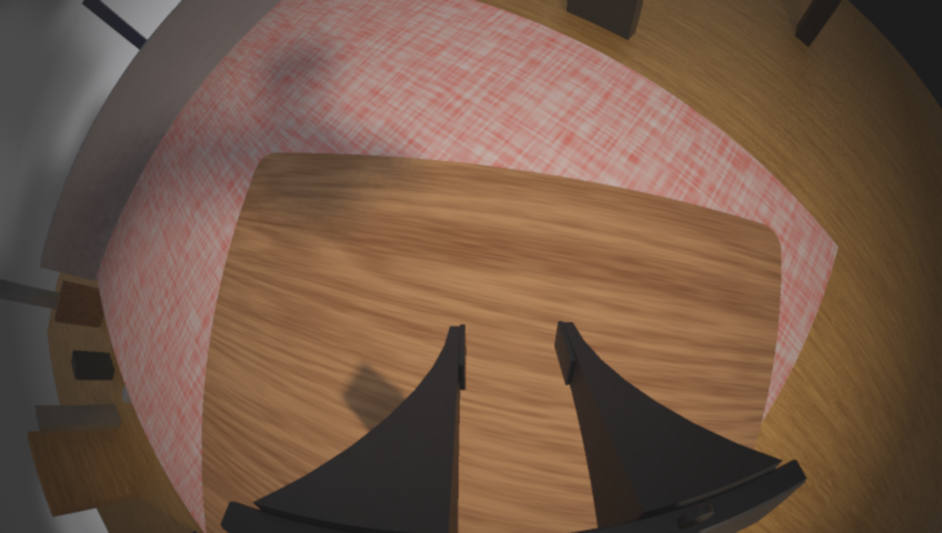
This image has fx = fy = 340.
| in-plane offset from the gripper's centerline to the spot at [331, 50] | left: 15.5 cm, up: 12.6 cm |
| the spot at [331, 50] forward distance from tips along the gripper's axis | 27.9 cm |
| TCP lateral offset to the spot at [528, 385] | right: 2.3 cm |
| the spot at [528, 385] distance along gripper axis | 6.2 cm |
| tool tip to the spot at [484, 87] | 21.3 cm |
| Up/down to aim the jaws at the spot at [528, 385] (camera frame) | down |
